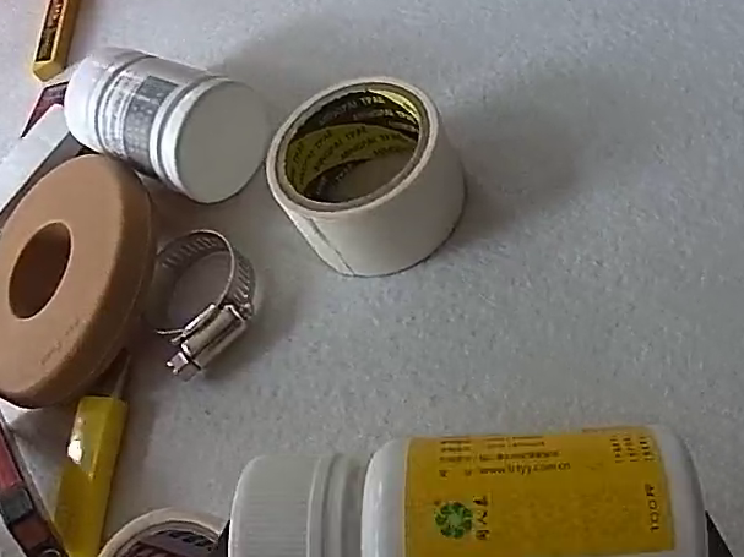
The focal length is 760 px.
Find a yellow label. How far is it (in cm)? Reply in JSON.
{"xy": [575, 495], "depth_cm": 9.2}
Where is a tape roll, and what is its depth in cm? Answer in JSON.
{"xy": [364, 168], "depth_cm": 22.6}
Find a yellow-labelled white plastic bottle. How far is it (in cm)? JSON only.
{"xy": [460, 555], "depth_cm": 8.9}
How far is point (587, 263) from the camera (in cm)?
19.5
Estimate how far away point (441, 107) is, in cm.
22.8
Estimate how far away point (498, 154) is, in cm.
21.5
